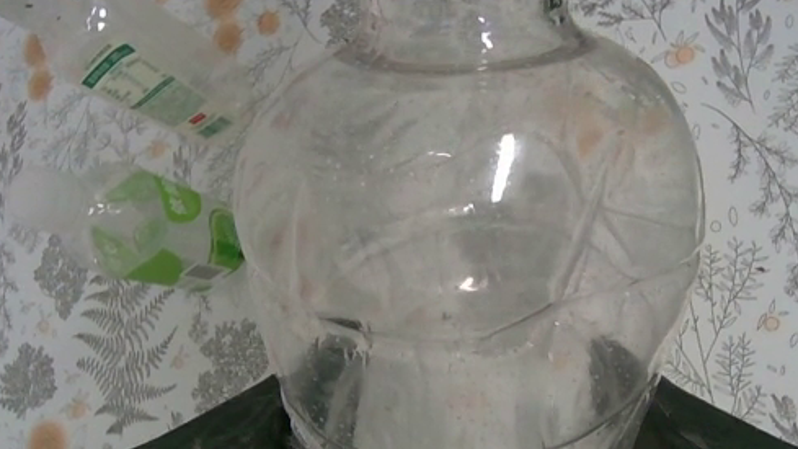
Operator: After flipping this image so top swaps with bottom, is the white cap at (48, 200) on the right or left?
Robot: Left
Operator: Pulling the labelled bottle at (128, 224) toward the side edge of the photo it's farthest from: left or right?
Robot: Right
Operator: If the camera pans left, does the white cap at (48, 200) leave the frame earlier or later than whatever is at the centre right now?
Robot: Later
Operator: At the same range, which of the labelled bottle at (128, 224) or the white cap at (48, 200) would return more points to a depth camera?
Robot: The labelled bottle
